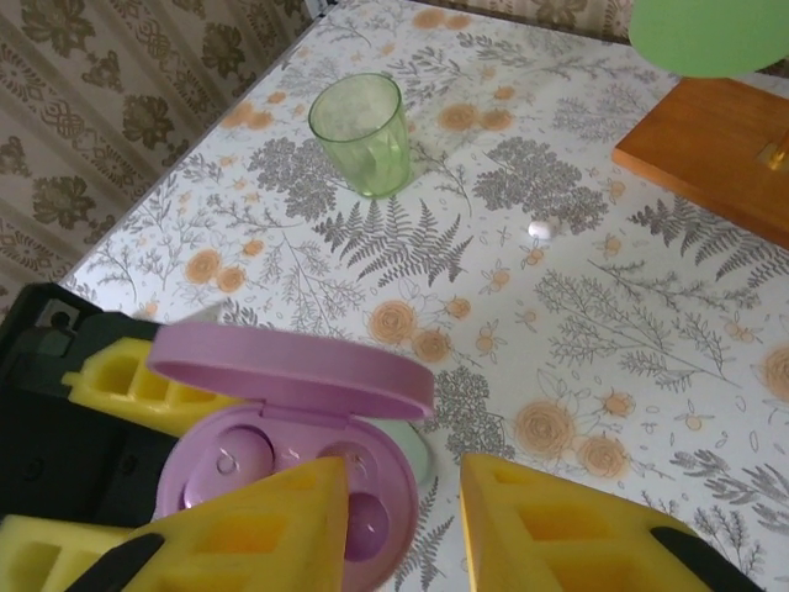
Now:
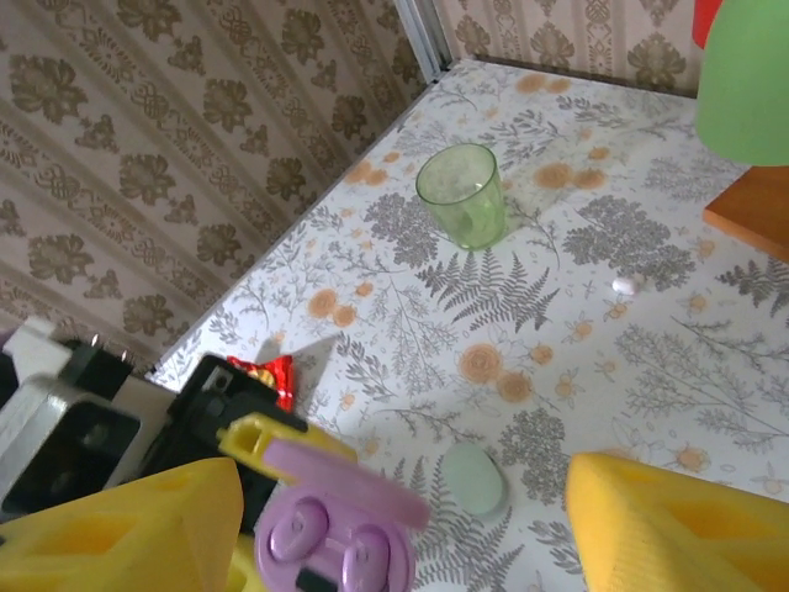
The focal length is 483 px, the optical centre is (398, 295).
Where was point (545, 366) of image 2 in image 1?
[463, 321]
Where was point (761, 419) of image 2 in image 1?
[679, 358]
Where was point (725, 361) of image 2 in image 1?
[643, 302]
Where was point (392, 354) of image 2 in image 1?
[291, 319]
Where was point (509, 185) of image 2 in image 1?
[412, 127]
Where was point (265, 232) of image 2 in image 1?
[126, 187]
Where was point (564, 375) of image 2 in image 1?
[483, 328]
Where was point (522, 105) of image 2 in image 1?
[420, 41]
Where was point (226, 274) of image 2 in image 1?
[78, 239]
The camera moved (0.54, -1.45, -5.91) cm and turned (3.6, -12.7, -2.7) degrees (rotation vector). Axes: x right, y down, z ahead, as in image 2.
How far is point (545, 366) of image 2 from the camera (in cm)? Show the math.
In image 1: (463, 321)
Lens distortion: small
Corrected for the turn = (463, 321) rotated by (-3.6, 12.7, 2.7) degrees = (576, 360)
Parallax in x = 576 - 545 = 31 px
Pixels from centre = 576 - 398 = 178 px
Depth = (focal length · move right - pixels from centre · move ahead) / parallax = (483 · 0.54 - 178 · (-5.91)) / 31 = (260.82 - (-1051.98)) / 31 = 1312.8 / 31 = 42.3 cm
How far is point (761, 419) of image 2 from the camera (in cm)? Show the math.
In image 1: (679, 358)
Lens distortion: small
Corrected for the turn = (679, 358) rotated by (-3.6, 12.7, 2.7) degrees = (847, 422)
Parallax in x = 847 - 761 = 86 px
Pixels from centre = 847 - 398 = 449 px
Depth = (focal length · move right - pixels from centre · move ahead) / parallax = (483 · 0.54 - 449 · (-5.91)) / 86 = (260.82 - (-2653.59)) / 86 = 2914.41 / 86 = 33.9 cm
